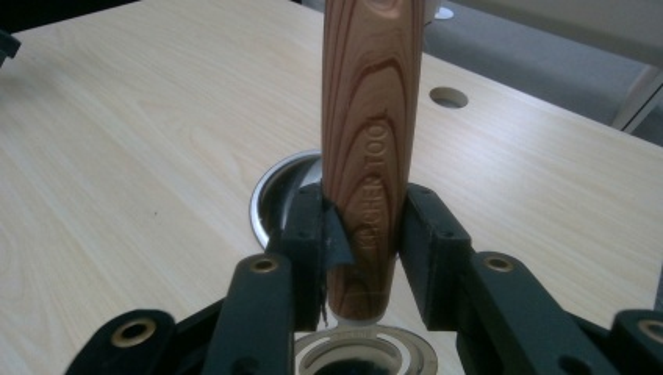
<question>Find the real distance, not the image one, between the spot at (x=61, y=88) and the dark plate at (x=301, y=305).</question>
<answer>Not visible</answer>
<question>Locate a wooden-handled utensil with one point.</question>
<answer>(x=368, y=141)</answer>
